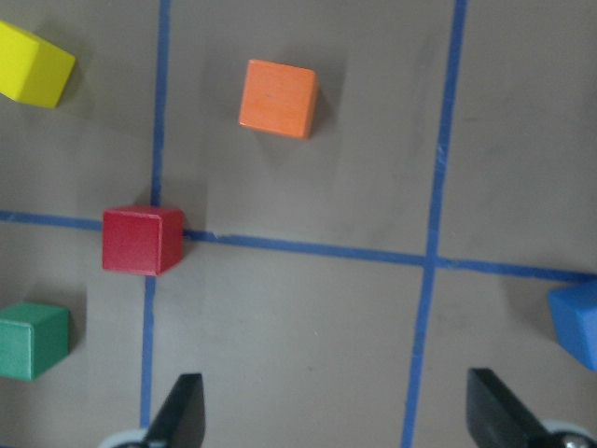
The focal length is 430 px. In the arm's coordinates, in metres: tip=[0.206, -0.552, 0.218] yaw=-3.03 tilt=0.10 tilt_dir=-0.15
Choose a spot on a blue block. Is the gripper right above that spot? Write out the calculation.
Blue block: at (573, 305)
Spot straight below the gripper: (340, 273)
Error right in the picture ≈ 0.176 m
Error up in the picture ≈ -0.018 m
Picture right, in the arm's axes = (cos(yaw), sin(yaw)) = (cos(-3.03), sin(-3.03)) = (-0.994, -0.111)
Picture up, in the arm's axes = (-sin(yaw), cos(yaw)) = (0.111, -0.994)
Move = error right · picture right + error up · picture up = 0.176 · (-0.994, -0.111) + (-0.018) · (0.111, -0.994) = (-0.177, -0.002) m
Goal = tip + move = (0.206, -0.552) + (-0.177, -0.002) = (0.029, -0.554) m
Length of the move = √((-0.177)² + (-0.002)²) = 0.177 m
Lined up (within 0.02 m)? 0.177 ≥ 0.02, so no
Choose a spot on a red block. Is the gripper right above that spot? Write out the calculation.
Red block: at (142, 235)
Spot straight below the gripper: (340, 273)
Error right in the picture ≈ -0.156 m
Error up in the picture ≈ 0.040 m
Picture right, in the arm's axes = (cos(yaw), sin(yaw)) = (cos(-3.03), sin(-3.03)) = (-0.994, -0.111)
Picture up, in the arm's axes = (-sin(yaw), cos(yaw)) = (0.111, -0.994)
Move = error right · picture right + error up · picture up = -0.156 · (-0.994, -0.111) + 0.040 · (0.111, -0.994) = (0.160, -0.022) m
Goal = tip + move = (0.206, -0.552) + (0.160, -0.022) = (0.366, -0.574) m
Length of the move = √(0.160² + (-0.022)²) = 0.162 m
Lined up (within 0.02 m)? 0.162 ≥ 0.02, so no
